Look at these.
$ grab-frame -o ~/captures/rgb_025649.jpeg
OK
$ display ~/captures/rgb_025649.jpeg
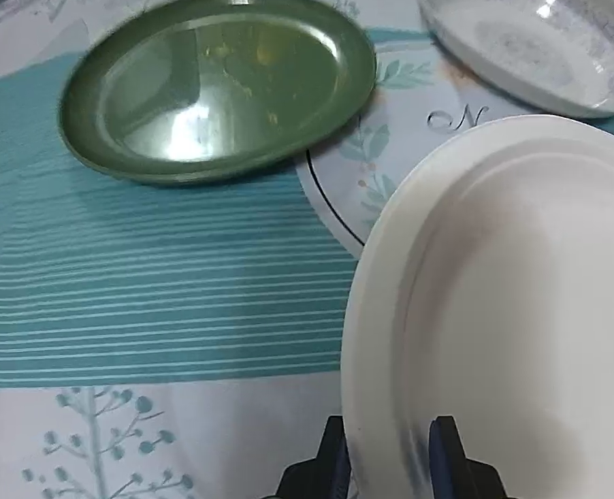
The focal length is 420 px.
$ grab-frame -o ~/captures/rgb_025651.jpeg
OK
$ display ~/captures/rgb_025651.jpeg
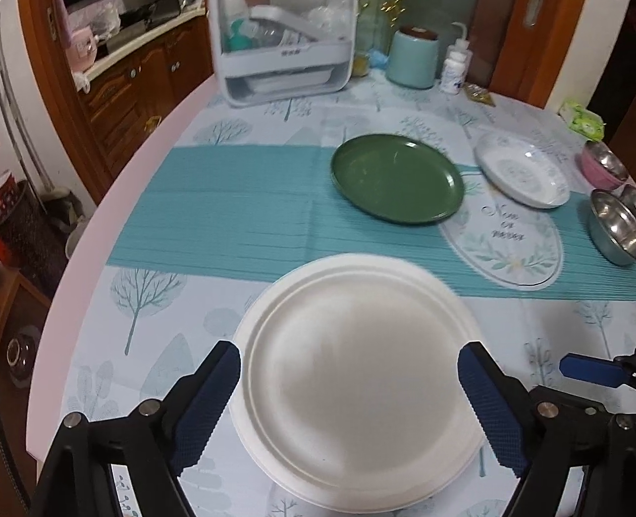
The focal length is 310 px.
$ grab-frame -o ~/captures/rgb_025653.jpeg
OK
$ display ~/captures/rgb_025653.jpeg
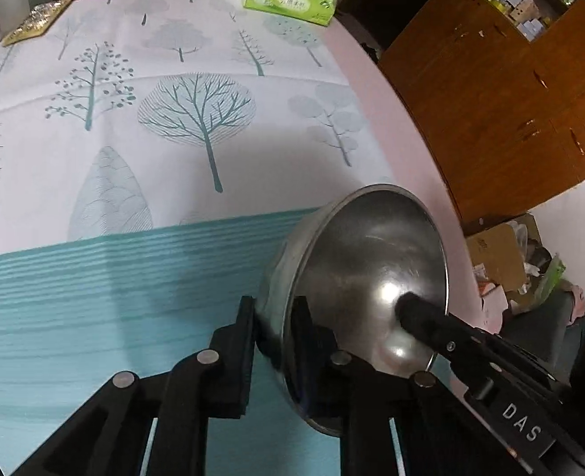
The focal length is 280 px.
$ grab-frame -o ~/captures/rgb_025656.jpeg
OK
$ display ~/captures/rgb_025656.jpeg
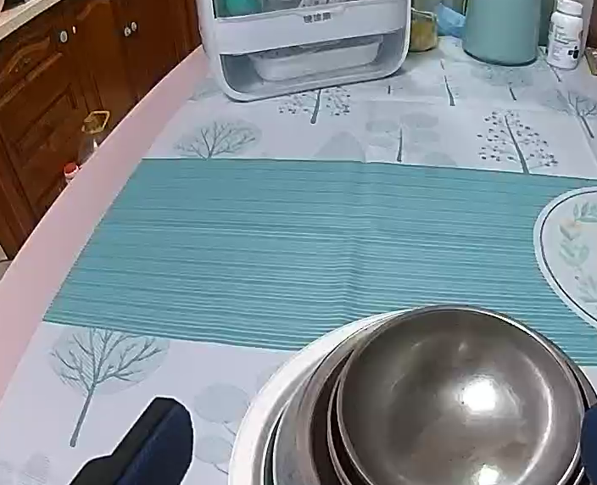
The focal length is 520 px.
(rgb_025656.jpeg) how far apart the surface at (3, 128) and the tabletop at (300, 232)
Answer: It comes to 119.0 cm.
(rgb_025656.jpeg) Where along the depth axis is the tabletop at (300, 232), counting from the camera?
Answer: The depth is 44.1 cm.
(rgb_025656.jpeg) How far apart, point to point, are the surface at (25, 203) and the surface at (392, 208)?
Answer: About 123.5 cm, straight-line.
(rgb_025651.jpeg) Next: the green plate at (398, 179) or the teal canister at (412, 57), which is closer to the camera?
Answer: Pretty sure it's the green plate.
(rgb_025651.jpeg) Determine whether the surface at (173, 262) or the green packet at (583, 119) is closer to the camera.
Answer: It looks like the surface at (173, 262) is nearer.
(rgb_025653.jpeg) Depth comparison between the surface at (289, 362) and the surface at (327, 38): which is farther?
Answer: It's the surface at (327, 38).
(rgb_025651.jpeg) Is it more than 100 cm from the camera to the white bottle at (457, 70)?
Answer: No.
